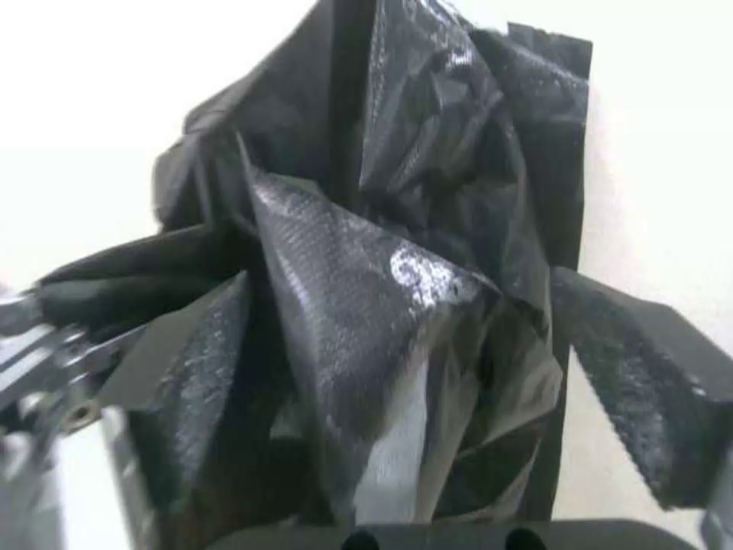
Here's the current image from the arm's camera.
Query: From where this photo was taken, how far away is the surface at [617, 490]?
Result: 28.3cm.
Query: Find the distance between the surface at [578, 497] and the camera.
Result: 29.2cm.
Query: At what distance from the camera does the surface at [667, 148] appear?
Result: 20.9cm.
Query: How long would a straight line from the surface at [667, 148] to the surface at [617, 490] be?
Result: 19.4cm.
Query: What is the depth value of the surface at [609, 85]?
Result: 21.0cm.
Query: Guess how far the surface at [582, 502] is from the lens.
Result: 29.2cm.
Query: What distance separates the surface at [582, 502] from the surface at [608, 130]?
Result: 21.5cm.
